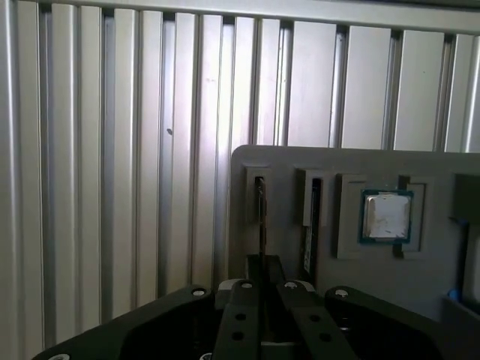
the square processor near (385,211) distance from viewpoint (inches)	7.7
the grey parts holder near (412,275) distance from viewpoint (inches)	8.4
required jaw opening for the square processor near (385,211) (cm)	3.4
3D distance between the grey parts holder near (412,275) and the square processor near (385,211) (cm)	5.9
